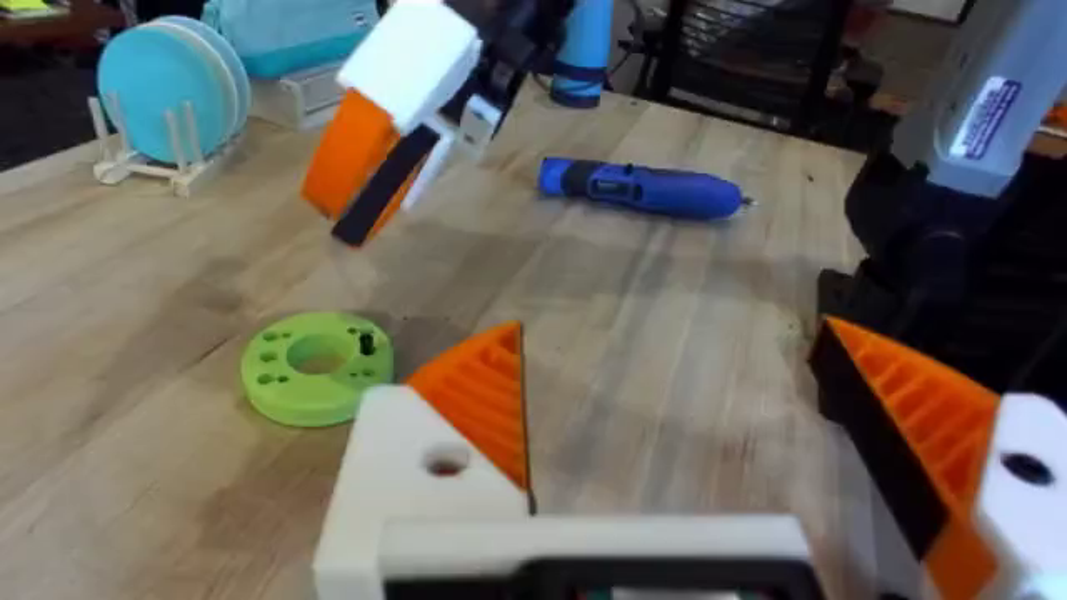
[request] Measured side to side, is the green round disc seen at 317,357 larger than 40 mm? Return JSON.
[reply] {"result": true}
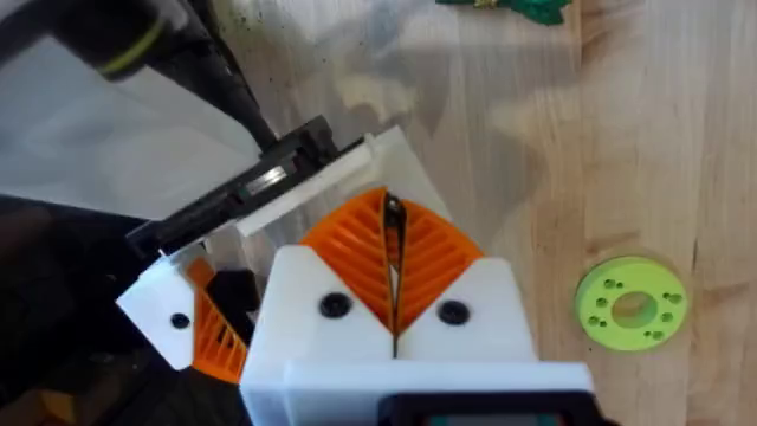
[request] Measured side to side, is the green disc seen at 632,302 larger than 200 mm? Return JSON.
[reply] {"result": false}
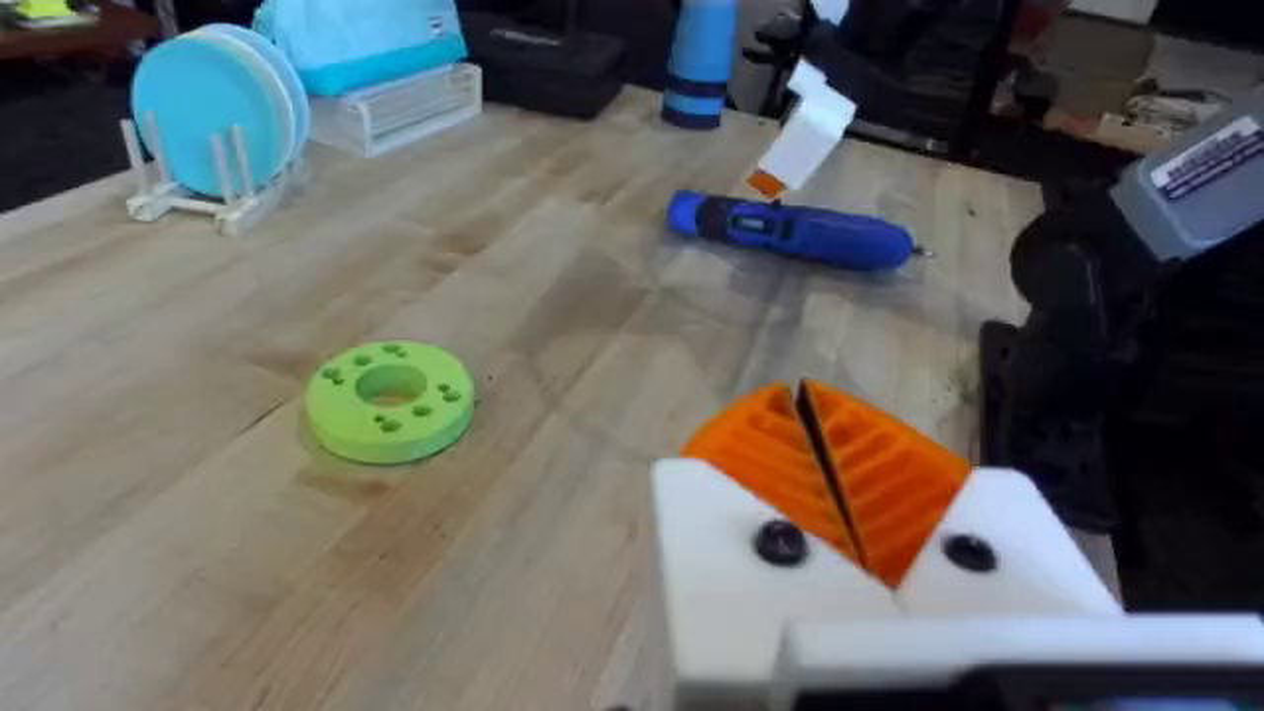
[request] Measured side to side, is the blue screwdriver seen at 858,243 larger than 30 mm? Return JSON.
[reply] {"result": true}
